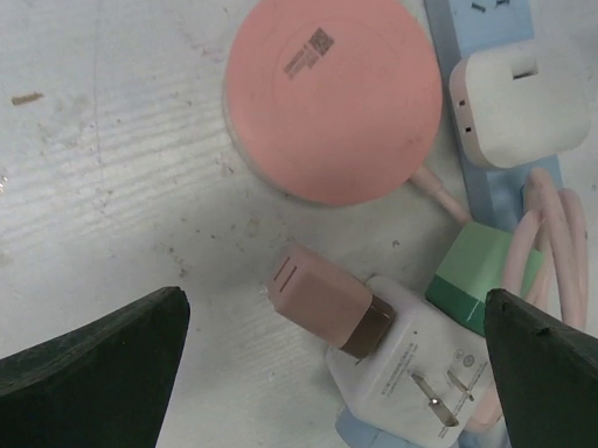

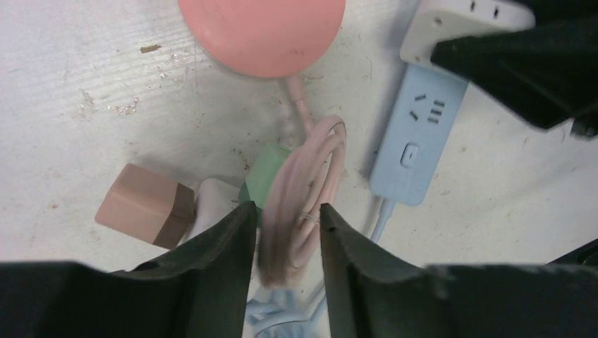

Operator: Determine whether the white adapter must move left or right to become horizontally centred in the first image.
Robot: Left.
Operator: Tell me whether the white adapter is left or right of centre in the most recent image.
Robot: Right.
